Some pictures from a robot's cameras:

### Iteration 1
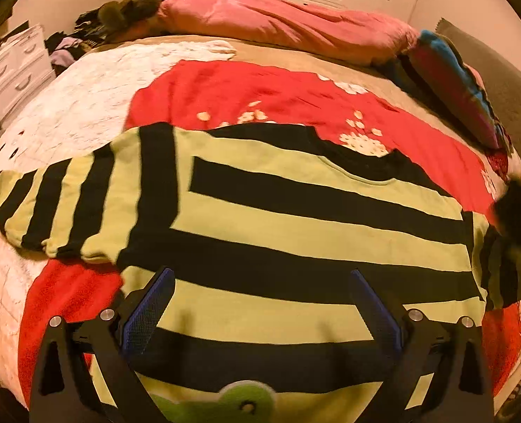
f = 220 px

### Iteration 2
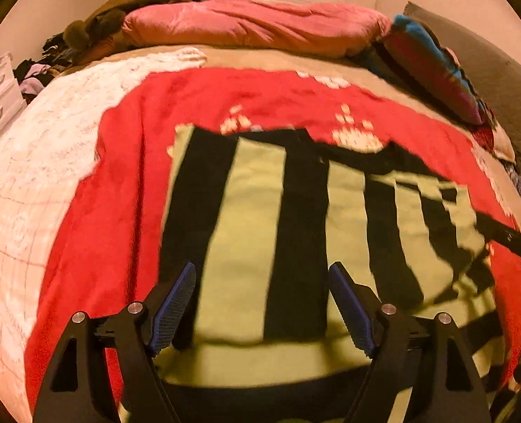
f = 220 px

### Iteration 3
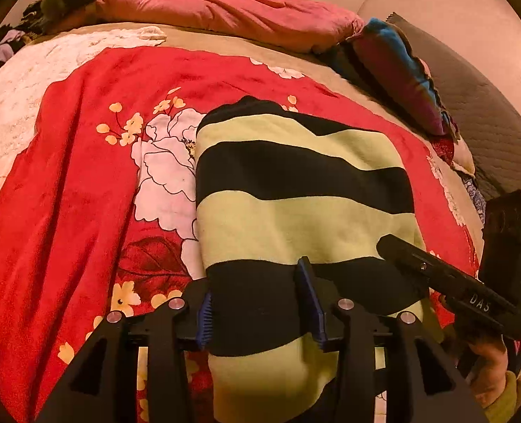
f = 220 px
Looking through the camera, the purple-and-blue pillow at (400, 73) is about 453 mm away.
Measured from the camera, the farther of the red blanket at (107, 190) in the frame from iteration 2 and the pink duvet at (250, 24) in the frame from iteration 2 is the pink duvet.
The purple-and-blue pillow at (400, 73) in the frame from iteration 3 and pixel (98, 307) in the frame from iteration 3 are 806 mm apart.
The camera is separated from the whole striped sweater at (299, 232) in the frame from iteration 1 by 197 mm.
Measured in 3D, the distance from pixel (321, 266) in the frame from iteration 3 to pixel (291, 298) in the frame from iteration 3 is 26 mm.
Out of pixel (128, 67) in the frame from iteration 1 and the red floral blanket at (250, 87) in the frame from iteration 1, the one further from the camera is pixel (128, 67) in the frame from iteration 1.
